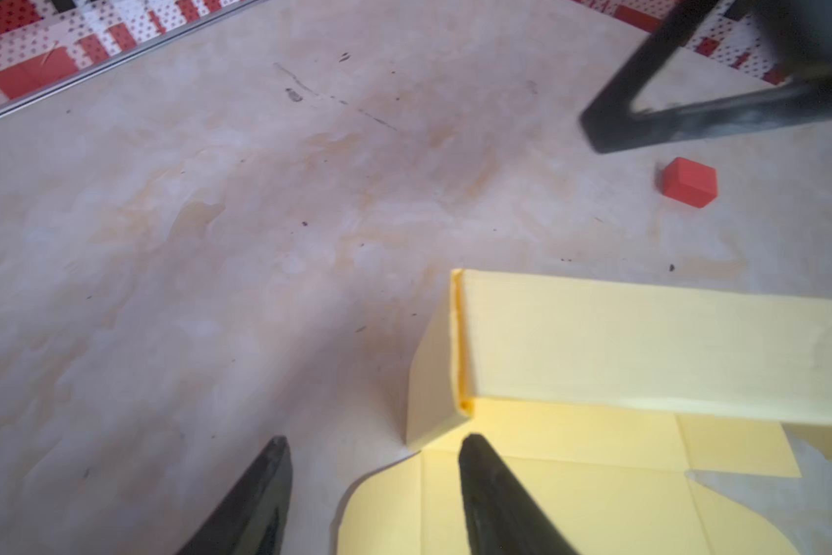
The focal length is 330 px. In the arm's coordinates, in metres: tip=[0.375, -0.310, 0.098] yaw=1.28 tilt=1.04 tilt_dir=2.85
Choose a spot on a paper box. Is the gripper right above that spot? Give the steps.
Paper box: pixel (612, 342)
Spot straight below the gripper: (369, 475)
Offset right in the picture ~ 0.067 m
Offset up in the picture ~ 0.024 m
Picture right, in the arm's axes = (cos(yaw), sin(yaw)) = (cos(1.28), sin(1.28)) = (0.287, 0.958)
Picture up, in the arm's axes = (-sin(yaw), cos(yaw)) = (-0.958, 0.287)
Move = offset right * picture right + offset up * picture up = 0.067 * (0.287, 0.958) + 0.024 * (-0.958, 0.287) = (-0.004, 0.071) m
Target = tip + move = (0.375, -0.310) + (-0.004, 0.071) = (0.371, -0.239) m
Distance to move = sqrt((-0.004)**2 + 0.071**2) = 0.071 m
Lined up (within 0.02 m)? 0.071 >= 0.02, so no
